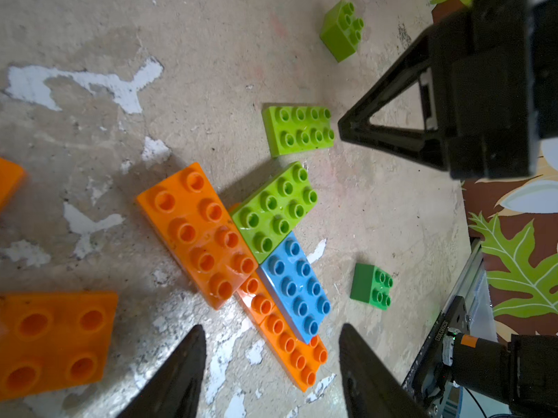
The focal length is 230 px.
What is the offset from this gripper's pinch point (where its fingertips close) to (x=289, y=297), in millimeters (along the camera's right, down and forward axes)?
(8, 2, 49)

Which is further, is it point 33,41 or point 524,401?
point 524,401

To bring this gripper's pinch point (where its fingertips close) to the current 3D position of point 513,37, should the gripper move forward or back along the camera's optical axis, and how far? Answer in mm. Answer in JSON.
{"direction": "back", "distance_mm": 18}

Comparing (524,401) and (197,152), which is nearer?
(197,152)

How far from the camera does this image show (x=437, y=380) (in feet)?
1.026

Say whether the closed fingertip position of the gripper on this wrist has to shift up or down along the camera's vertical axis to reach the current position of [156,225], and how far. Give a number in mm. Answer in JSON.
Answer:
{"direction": "up", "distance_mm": 42}

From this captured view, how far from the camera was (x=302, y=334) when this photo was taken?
0.506 ft

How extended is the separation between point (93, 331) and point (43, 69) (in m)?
0.102

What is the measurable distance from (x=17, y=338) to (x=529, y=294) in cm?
75.3

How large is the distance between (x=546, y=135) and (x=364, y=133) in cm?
8.6

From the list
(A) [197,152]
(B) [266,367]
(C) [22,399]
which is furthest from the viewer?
(B) [266,367]

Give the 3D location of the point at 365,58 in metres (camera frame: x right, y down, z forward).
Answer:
(0.097, -0.159, 0.265)

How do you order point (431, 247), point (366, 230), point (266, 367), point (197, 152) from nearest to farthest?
1. point (197, 152)
2. point (266, 367)
3. point (366, 230)
4. point (431, 247)

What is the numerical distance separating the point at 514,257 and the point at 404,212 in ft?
1.317

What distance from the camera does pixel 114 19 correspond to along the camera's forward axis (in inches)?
4.39

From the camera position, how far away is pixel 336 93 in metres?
0.224

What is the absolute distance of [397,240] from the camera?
285mm

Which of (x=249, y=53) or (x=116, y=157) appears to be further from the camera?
(x=249, y=53)

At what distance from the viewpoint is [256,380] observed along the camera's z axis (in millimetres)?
153

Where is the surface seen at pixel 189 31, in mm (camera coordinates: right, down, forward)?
(-53, -98, 135)

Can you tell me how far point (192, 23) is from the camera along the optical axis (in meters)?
0.137

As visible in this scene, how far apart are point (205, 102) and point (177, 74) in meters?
0.019

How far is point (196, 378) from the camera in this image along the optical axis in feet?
0.276

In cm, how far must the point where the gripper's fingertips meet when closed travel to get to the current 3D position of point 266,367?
8.1

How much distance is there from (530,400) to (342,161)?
0.314 m

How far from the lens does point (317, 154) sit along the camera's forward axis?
7.93 inches

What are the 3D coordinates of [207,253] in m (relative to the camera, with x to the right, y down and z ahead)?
(-0.035, 0.020, 0.113)
